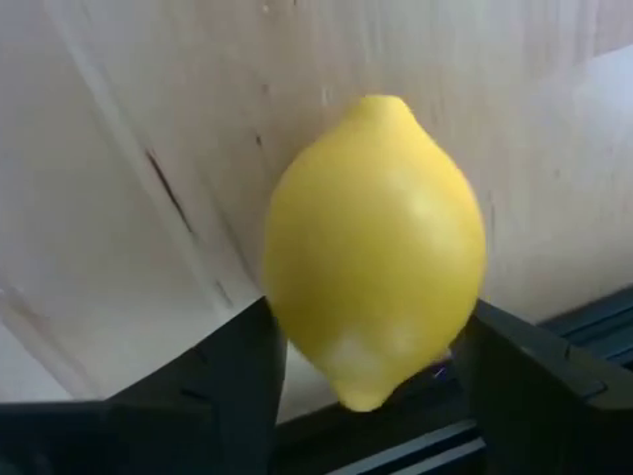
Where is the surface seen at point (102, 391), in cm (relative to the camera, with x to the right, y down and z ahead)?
(-5.8, 4.2, 12.0)

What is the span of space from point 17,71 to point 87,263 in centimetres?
4.2

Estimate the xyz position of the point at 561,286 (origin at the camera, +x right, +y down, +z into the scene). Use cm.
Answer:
(7.9, 1.6, 13.4)

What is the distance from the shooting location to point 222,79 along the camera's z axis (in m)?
0.09

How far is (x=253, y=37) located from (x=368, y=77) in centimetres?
2.5

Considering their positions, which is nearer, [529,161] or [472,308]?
[472,308]

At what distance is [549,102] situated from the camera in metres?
0.10

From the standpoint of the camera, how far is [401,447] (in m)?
0.13

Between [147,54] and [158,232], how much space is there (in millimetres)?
38

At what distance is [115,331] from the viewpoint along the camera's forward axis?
111mm

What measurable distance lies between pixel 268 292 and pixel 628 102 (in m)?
0.10

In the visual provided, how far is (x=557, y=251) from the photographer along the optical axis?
0.413 ft

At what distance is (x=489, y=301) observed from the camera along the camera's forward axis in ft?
0.43

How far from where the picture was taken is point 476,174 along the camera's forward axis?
108 mm

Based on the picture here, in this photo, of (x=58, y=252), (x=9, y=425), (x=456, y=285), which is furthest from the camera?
(x=58, y=252)

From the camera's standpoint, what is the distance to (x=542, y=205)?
116 millimetres

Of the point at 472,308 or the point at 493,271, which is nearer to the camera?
the point at 472,308

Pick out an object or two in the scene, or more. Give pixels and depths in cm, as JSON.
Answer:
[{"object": "yellow lemon", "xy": [372, 257], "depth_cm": 7.3}]
